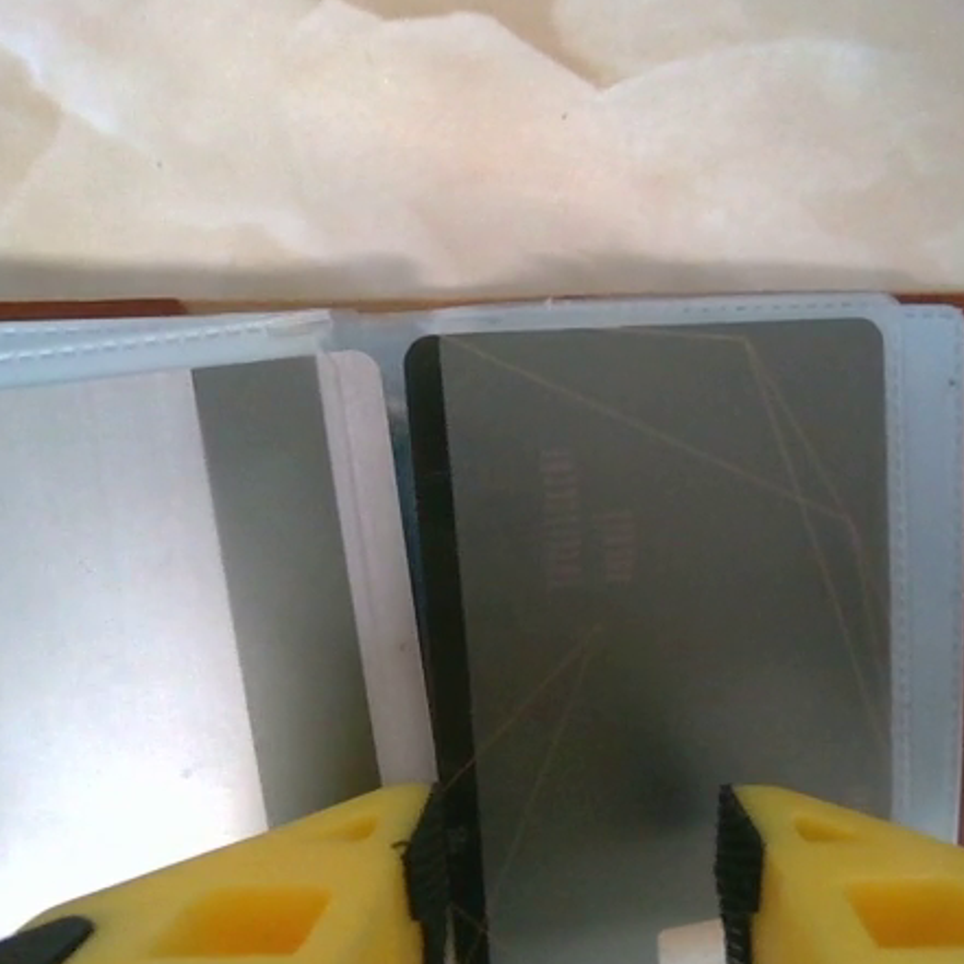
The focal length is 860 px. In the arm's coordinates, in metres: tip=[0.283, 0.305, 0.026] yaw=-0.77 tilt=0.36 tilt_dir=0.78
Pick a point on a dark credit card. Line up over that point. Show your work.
Dark credit card: pixel (650, 602)
Where the gripper would land: (591, 816)
Error right in the picture ≈ 0.007 m
Error up in the picture ≈ 0.025 m
Picture right, in the arm's axes = (cos(yaw), sin(yaw)) = (cos(-0.77), sin(-0.77)) = (0.718, -0.696)
Picture up, in the arm's axes = (-sin(yaw), cos(yaw)) = (0.696, 0.718)
Move = error right · picture right + error up · picture up = 0.007 · (0.718, -0.696) + 0.025 · (0.696, 0.718) = (0.022, 0.013) m
New position = tip + move = (0.283, 0.305) + (0.022, 0.013) = (0.305, 0.318) m
Length of the move = √(0.022² + 0.013²) = 0.026 m
Already lined up (within 0.02 m)? 0.026 ≥ 0.02, so no
